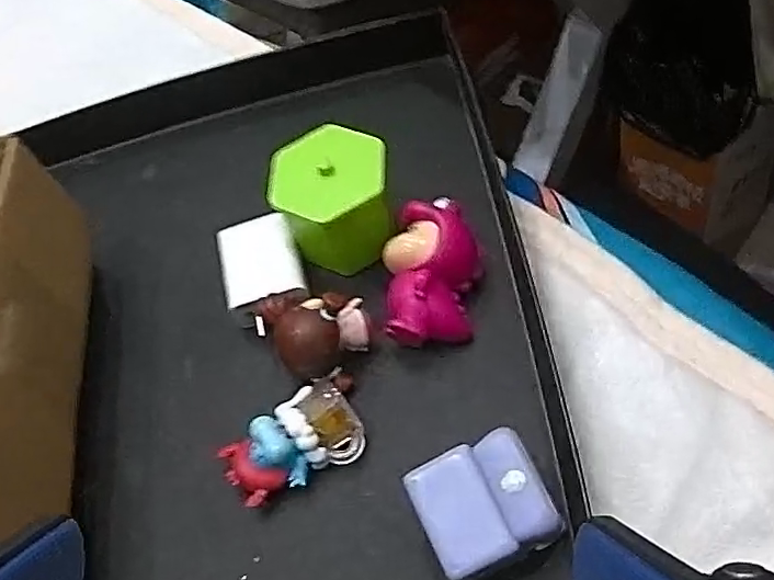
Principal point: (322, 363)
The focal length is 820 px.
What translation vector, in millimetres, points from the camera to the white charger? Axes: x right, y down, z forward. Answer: (-33, -31, 395)
